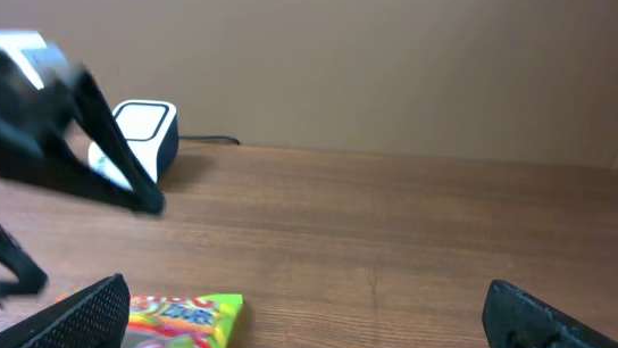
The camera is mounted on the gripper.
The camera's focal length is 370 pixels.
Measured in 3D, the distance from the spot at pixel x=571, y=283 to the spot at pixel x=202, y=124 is 0.56 meters.
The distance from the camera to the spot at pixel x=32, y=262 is 0.22 meters.
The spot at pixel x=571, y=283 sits 0.38 meters from the camera.
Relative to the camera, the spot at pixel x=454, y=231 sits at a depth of 0.45 meters.
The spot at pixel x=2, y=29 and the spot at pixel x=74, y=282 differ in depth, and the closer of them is the spot at pixel x=74, y=282.
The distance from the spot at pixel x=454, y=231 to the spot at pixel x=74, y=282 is 0.41 meters.
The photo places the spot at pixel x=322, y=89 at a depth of 0.60 meters.
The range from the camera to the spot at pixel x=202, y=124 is 0.64 meters.
